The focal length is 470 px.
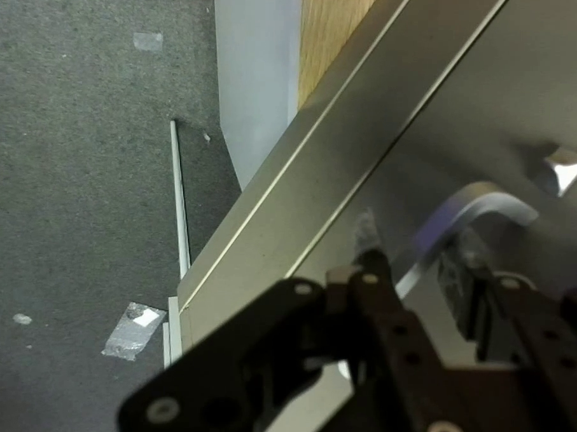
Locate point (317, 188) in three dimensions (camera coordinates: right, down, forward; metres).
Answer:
(0.019, -0.018, 0.299)

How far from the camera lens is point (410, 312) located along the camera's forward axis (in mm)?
103

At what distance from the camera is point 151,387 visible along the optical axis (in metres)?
0.088

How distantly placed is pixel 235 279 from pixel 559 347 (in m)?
0.277

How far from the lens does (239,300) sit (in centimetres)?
33.3

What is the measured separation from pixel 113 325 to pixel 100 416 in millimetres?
493

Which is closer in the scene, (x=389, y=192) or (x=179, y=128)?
(x=389, y=192)

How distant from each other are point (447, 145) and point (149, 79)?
1083 mm

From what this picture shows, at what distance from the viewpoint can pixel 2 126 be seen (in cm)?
115.6

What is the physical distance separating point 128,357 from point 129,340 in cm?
8.5

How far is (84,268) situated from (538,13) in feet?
4.737

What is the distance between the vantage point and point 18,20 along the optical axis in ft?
3.430

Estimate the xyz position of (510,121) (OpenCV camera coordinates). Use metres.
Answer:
(0.095, -0.041, 0.193)

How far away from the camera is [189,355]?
3.78 inches

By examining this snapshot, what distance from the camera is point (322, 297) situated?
11.8 cm

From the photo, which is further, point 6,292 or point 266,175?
point 6,292

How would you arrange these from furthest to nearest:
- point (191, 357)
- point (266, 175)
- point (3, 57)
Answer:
point (3, 57) → point (266, 175) → point (191, 357)

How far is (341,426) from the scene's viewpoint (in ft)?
0.263

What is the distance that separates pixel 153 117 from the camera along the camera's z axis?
122.6cm

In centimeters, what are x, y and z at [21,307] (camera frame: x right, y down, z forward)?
(-80.0, 27.6, 146.2)

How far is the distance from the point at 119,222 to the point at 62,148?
0.256 m

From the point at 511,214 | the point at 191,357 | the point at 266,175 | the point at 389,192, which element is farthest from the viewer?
the point at 266,175
